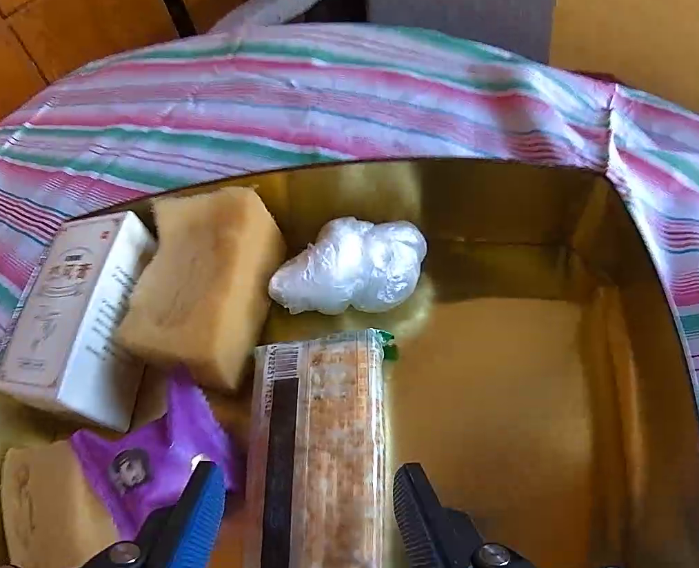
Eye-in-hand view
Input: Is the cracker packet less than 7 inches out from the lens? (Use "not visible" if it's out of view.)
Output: Yes.
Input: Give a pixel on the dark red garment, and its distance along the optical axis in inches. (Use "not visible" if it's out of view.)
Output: not visible
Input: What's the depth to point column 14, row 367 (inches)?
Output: Roughly 5.6 inches from the viewpoint.
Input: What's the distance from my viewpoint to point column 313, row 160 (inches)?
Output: 10.2 inches from the camera.
